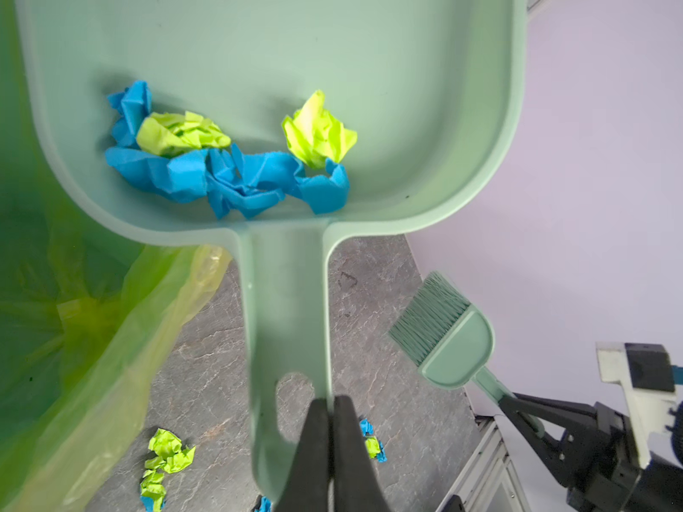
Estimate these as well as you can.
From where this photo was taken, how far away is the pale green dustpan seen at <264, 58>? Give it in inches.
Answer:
4.2 inches
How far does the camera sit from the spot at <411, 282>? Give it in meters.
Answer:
0.684 meters
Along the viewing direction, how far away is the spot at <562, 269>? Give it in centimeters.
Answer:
58.6 centimeters
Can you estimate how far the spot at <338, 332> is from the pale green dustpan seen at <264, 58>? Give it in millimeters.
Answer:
446 millimeters
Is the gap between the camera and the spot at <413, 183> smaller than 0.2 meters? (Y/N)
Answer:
Y
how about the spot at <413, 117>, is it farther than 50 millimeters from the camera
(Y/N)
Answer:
Y
